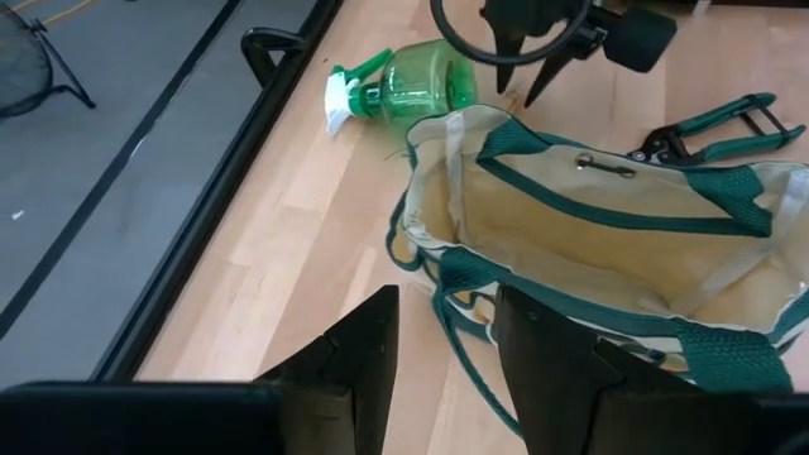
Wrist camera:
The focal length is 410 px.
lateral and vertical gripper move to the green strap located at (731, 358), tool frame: 101 mm right, then 33 mm down
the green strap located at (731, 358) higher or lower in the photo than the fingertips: Lower
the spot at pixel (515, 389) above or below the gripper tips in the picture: Below
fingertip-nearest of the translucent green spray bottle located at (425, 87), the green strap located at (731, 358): The green strap
